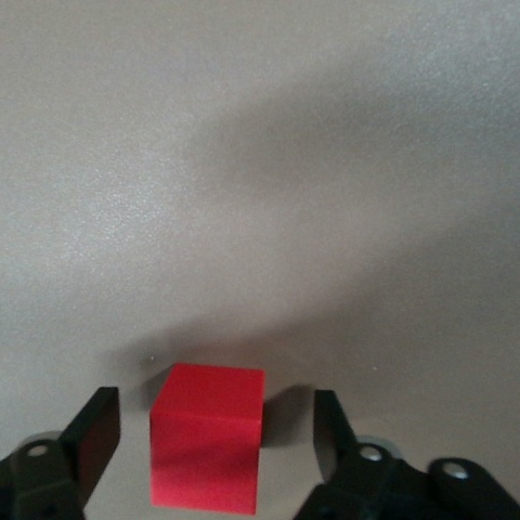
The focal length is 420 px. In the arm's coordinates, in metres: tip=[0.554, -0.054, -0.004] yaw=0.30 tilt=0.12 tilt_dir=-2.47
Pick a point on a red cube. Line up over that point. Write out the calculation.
Red cube: at (207, 414)
Spot straight below the gripper: (216, 423)
Gap right in the image ≈ 0.002 m
Gap up in the image ≈ 0.016 m
Image right, in the arm's axes = (cos(yaw), sin(yaw)) = (cos(0.30), sin(0.30)) = (0.955, 0.296)
Image up, in the arm's axes = (-sin(yaw), cos(yaw)) = (-0.296, 0.955)
Move = gap right * image right + gap up * image up = 0.002 * (0.955, 0.296) + 0.016 * (-0.296, 0.955) = (-0.003, 0.016) m
Target = tip + move = (0.554, -0.054) + (-0.003, 0.016) = (0.551, -0.038) m
Length of the move = sqrt((-0.003)^2 + 0.016^2) = 0.016 m
Lined up to begin with (within 0.02 m)? 0.016 < 0.02, so yes
